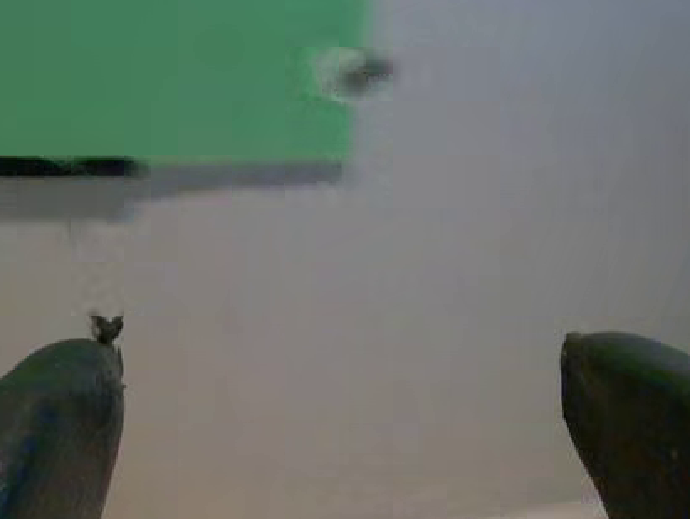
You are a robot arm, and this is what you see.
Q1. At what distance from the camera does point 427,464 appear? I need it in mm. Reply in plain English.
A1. Around 860 mm.

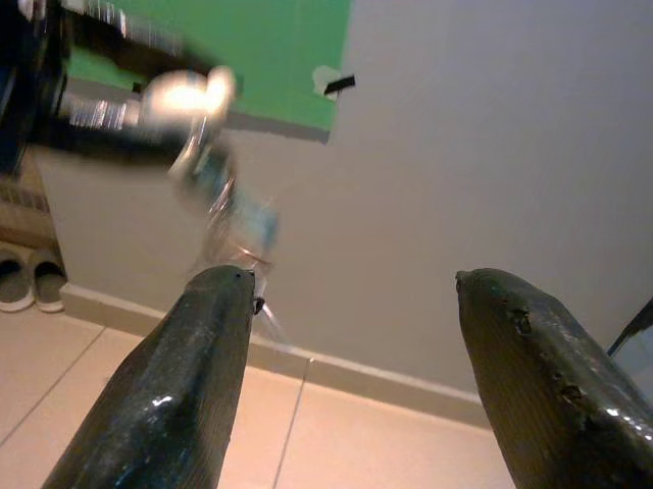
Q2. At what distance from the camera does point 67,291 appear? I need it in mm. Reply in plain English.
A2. Around 1026 mm.

